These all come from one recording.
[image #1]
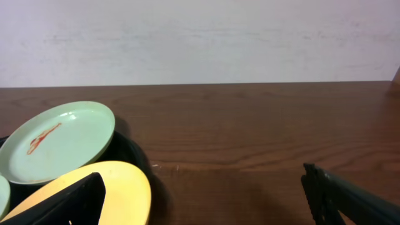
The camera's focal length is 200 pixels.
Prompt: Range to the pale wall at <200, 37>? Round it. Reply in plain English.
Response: Estimated at 0.54 m.

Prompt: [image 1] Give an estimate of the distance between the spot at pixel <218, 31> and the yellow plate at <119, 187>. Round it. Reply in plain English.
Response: Straight line: 0.44 m.

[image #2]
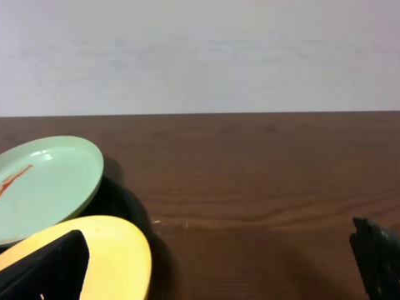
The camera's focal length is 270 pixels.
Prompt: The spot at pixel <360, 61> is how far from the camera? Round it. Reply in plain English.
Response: That's 0.53 m.

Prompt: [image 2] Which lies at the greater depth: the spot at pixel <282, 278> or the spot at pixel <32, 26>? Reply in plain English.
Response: Looks like the spot at pixel <32, 26>.

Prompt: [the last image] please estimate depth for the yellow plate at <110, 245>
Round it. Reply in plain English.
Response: It's 0.27 m away.

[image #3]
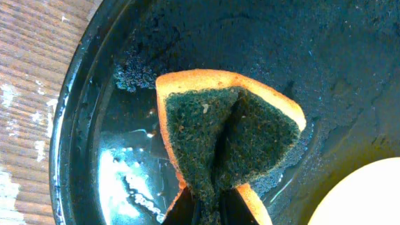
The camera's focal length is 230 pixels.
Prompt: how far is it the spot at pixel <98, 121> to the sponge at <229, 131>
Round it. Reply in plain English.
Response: Approximately 0.08 m.

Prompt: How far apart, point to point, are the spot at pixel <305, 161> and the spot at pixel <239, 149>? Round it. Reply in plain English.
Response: I get 0.13 m.

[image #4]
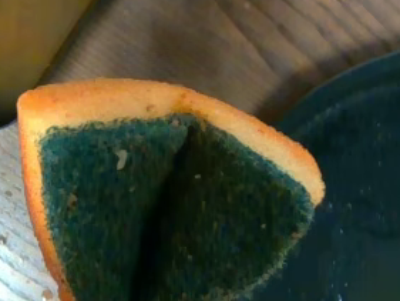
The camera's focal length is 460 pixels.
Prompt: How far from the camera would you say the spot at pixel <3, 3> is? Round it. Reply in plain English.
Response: Somewhere near 0.23 m.

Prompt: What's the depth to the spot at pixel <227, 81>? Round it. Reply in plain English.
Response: Maybe 0.27 m.

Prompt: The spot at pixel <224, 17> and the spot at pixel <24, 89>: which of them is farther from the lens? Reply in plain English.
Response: That would be the spot at pixel <224, 17>.

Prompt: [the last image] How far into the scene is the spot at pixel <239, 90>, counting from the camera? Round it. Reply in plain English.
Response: The spot at pixel <239, 90> sits about 0.27 m away.

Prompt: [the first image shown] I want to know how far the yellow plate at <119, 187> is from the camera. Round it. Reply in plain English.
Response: The depth is 0.27 m.

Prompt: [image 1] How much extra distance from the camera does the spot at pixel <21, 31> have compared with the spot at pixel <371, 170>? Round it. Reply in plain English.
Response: 0.24 m more distance.

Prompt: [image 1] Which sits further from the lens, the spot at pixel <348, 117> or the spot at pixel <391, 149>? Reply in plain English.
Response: Looks like the spot at pixel <348, 117>.

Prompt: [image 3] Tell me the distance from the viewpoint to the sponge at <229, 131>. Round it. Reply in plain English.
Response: Close to 0.08 m.

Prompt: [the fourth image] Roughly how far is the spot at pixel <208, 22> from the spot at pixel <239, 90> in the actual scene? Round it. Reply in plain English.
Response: Straight line: 0.04 m.

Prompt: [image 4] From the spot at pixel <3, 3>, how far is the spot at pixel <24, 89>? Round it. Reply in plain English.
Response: 0.05 m or so.

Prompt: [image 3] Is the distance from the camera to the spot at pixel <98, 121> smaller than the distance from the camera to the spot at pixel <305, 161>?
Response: yes

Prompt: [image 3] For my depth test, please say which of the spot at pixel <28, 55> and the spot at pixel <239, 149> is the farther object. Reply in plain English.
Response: Looks like the spot at pixel <28, 55>.

